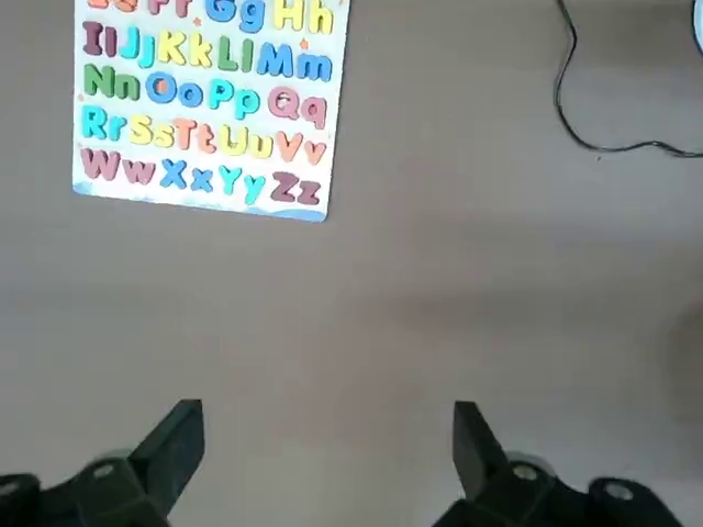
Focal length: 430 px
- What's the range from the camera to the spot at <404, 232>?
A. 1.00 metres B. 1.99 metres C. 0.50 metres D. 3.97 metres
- C
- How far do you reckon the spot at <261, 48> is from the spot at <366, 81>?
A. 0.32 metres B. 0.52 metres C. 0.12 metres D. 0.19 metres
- C
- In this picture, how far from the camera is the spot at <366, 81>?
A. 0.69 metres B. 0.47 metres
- B
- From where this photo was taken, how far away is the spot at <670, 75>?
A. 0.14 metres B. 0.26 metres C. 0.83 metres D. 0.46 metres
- D
